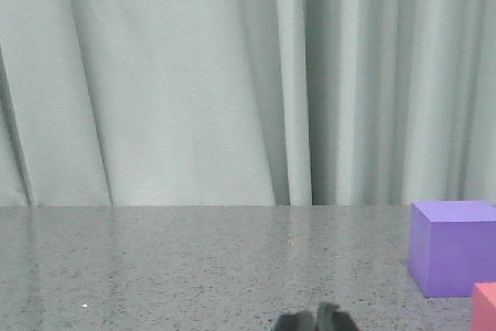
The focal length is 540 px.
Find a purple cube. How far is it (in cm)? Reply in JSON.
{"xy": [460, 238], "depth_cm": 39.4}
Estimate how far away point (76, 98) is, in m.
0.616
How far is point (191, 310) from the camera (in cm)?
38.5
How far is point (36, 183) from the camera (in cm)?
64.2
